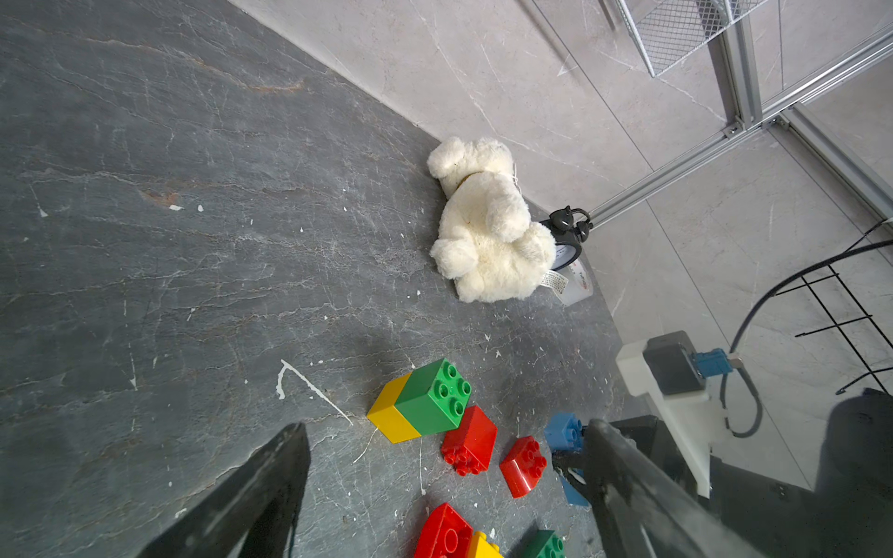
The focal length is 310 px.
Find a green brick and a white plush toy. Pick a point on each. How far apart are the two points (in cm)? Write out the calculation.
Green brick: pixel (432, 400), depth ≈ 20.6 cm
White plush toy: pixel (494, 250), depth ≈ 38.1 cm
Gap in the image plane ≈ 12.1 cm
Depth gap = 38.1 - 20.6 = 17.5 cm
Total distance = sqrt(gap in the image plane^2 + depth gap^2) = sqrt(12.1^2 + 17.5^2) = 21.3 cm
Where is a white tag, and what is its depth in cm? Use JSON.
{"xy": [553, 280], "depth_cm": 39.7}
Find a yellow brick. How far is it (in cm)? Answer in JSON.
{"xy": [386, 417], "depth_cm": 23.8}
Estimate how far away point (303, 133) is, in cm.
33.8
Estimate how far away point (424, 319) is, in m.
0.34
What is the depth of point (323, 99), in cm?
38.8
